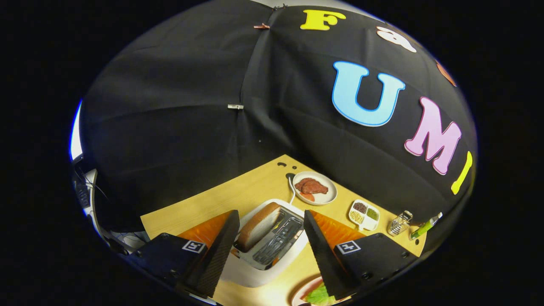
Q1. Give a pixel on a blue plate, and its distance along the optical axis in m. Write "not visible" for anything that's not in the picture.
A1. not visible

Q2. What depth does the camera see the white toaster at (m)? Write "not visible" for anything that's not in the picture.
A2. 0.186 meters

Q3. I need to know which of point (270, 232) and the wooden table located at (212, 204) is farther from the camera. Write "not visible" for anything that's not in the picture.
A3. The wooden table located at (212, 204)

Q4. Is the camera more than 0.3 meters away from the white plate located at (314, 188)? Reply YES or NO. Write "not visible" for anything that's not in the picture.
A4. YES

